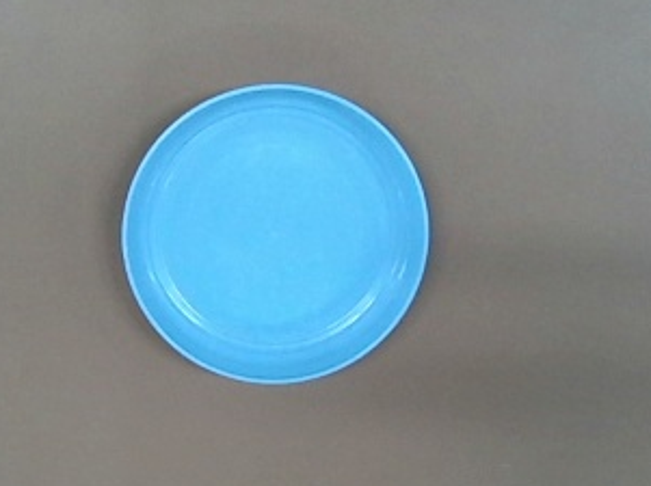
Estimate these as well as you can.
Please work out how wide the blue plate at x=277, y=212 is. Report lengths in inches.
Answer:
7.7 inches or so.
